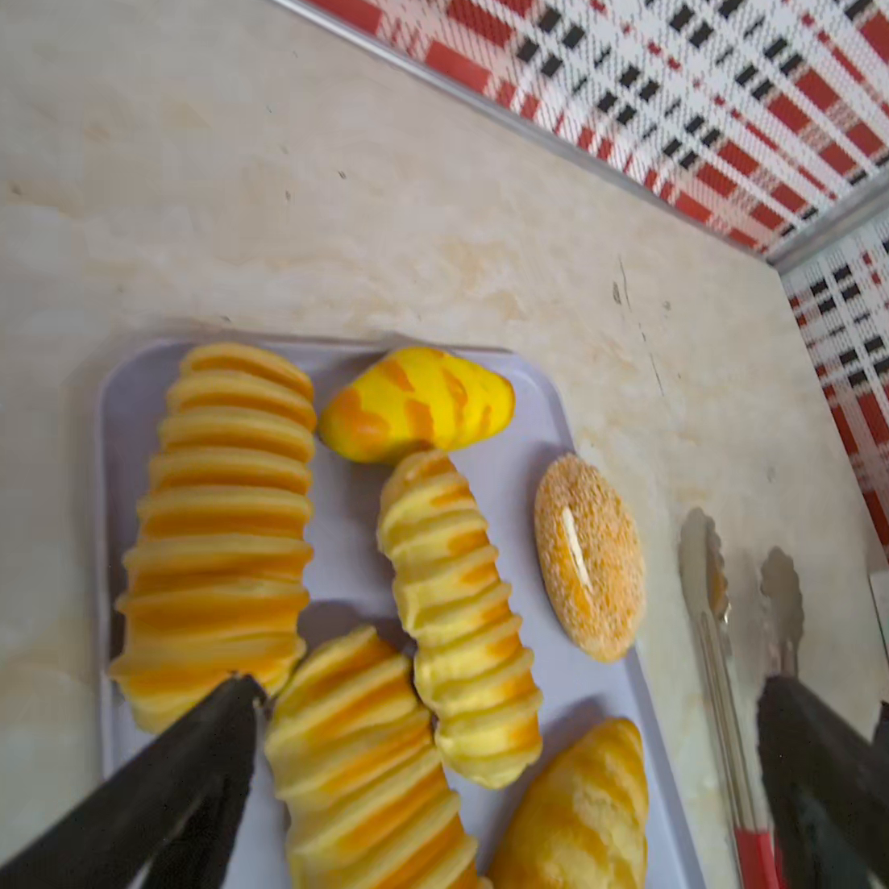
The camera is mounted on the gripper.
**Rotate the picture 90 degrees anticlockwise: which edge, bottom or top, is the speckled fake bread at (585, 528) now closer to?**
top

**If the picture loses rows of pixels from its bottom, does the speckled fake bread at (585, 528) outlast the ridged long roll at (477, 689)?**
yes

